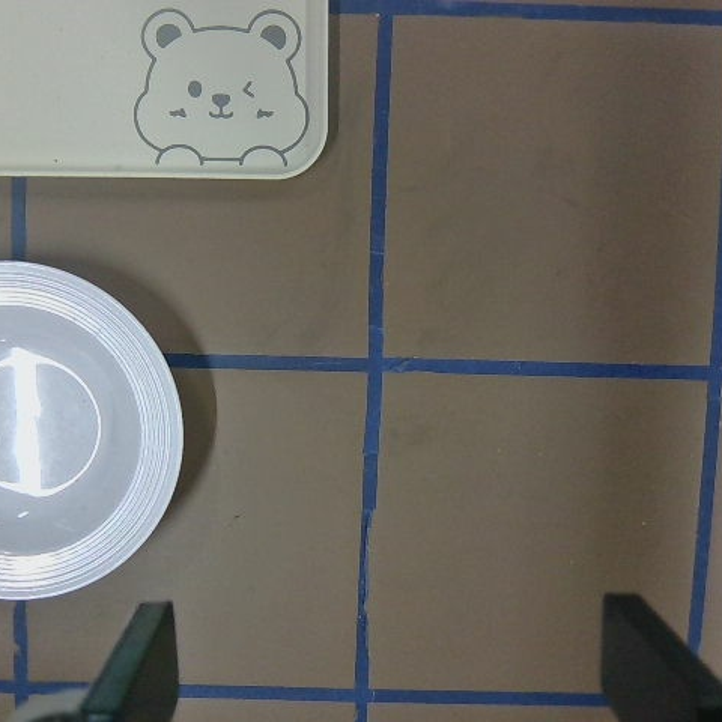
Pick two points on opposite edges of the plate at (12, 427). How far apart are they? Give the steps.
Actual size ≈ 22.5 cm
Edge pixels: (16, 262), (16, 599)
Apparent size = 599 - 262 = 337 px
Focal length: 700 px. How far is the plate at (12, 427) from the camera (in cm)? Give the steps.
Distance = focal length × actual size / apparent size = 700 × 22.5 / 337 = 46.7 cm
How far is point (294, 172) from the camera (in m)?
0.47
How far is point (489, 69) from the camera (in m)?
0.47
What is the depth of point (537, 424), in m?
0.49
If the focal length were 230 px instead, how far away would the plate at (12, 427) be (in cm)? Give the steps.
Distance = focal length × actual size / apparent size = 230 × 22.5 / 337 = 15.4 cm
